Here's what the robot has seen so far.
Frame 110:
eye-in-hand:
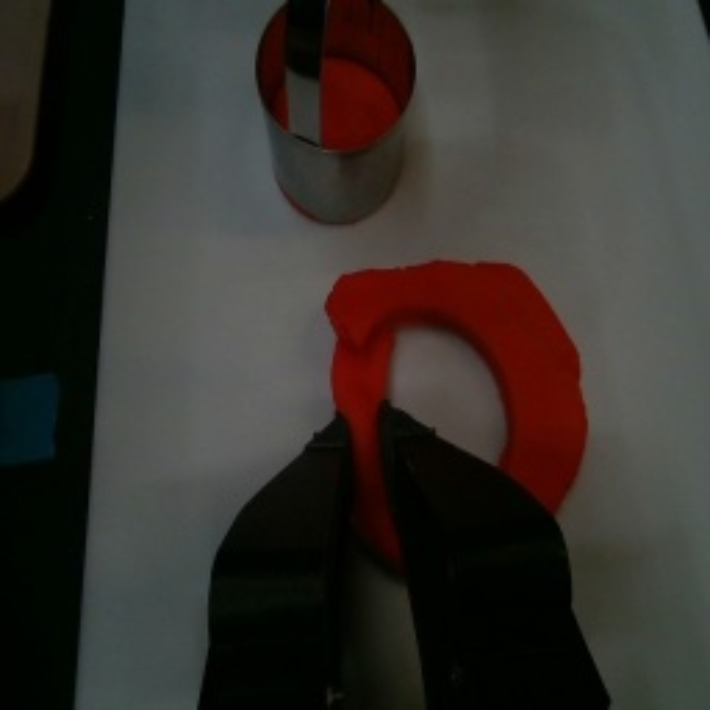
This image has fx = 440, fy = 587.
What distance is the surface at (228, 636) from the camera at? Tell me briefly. Around 6.9 centimetres.
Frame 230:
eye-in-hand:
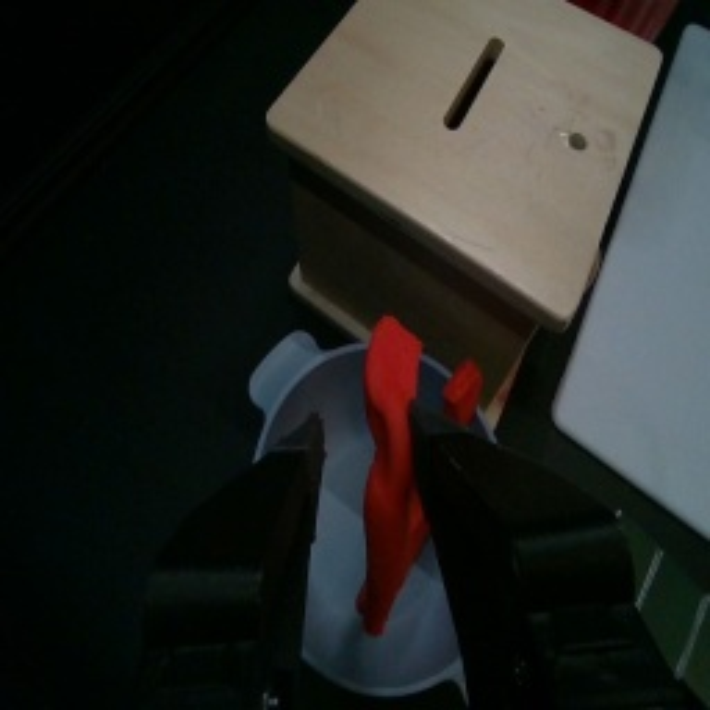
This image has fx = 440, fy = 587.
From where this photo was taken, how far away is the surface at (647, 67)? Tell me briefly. Estimated at 24.6 centimetres.
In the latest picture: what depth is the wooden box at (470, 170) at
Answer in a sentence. The wooden box at (470, 170) sits about 22.0 centimetres away.
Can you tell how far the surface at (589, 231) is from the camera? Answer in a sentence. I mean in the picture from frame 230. That's 21.0 centimetres.
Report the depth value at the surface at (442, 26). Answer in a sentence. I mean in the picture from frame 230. It's about 25.4 centimetres away.
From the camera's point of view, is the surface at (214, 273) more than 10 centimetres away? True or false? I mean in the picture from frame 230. True
